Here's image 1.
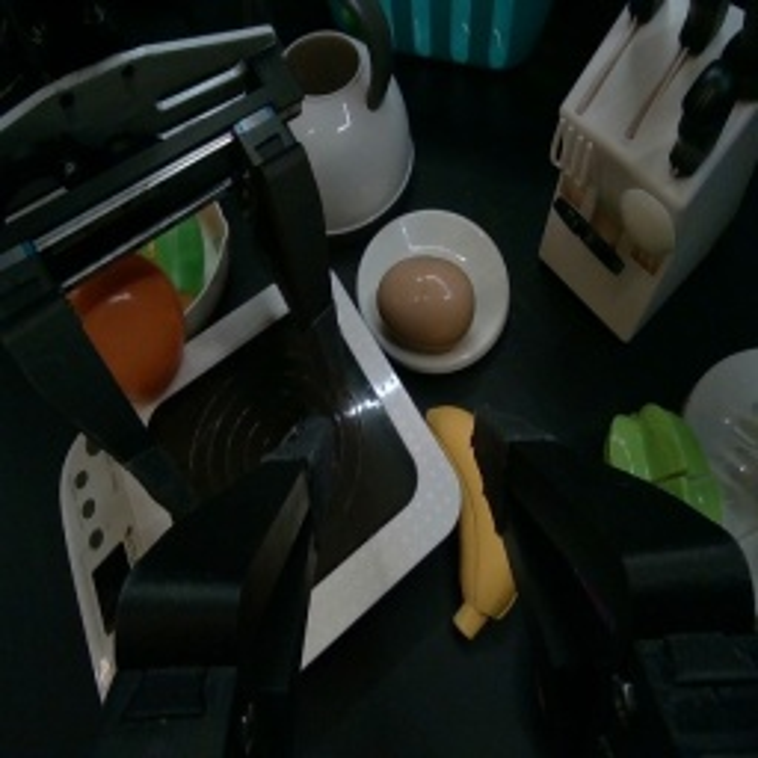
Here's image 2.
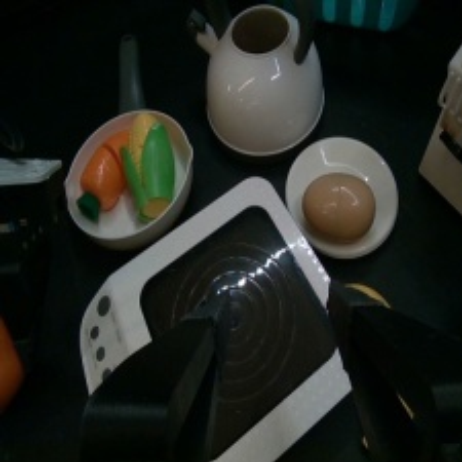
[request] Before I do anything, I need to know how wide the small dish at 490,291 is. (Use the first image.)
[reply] Roughly 8.7 cm.
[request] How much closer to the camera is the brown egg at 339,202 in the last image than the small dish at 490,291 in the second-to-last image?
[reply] 4.1 cm.
